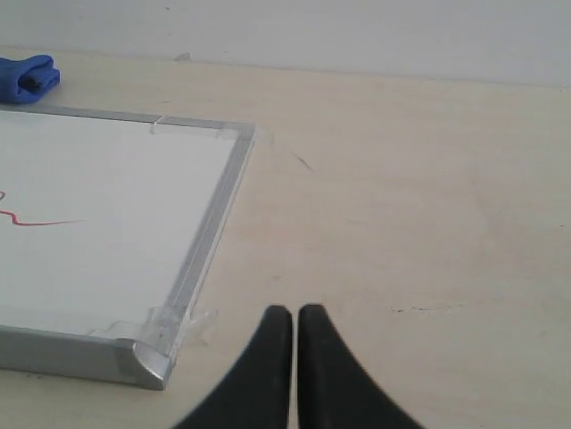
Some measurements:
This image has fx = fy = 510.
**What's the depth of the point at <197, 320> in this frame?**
334 millimetres

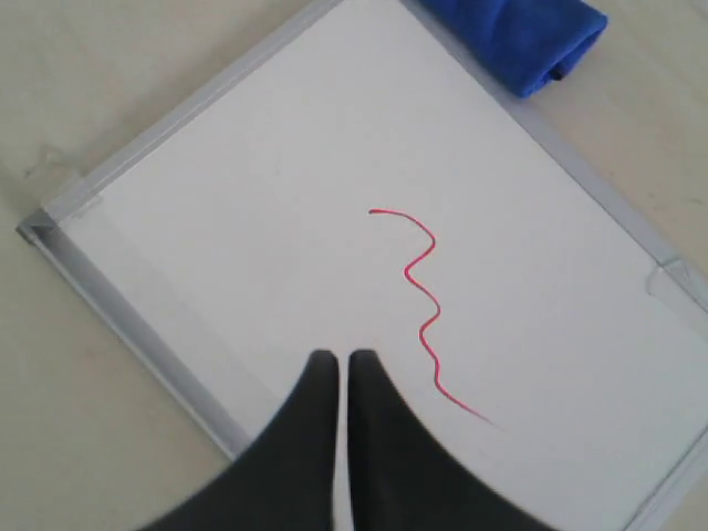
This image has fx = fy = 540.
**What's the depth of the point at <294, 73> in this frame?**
380 millimetres

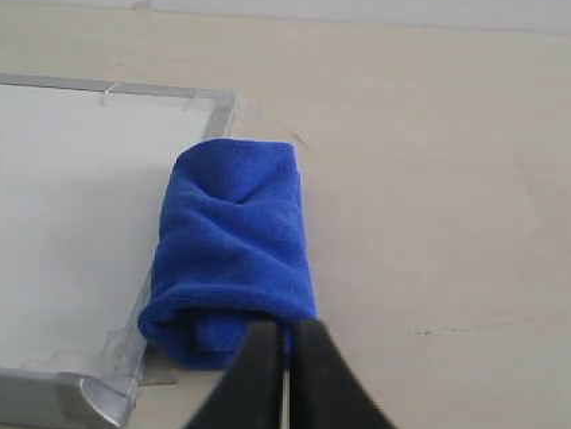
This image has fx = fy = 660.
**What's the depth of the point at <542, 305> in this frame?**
356 millimetres

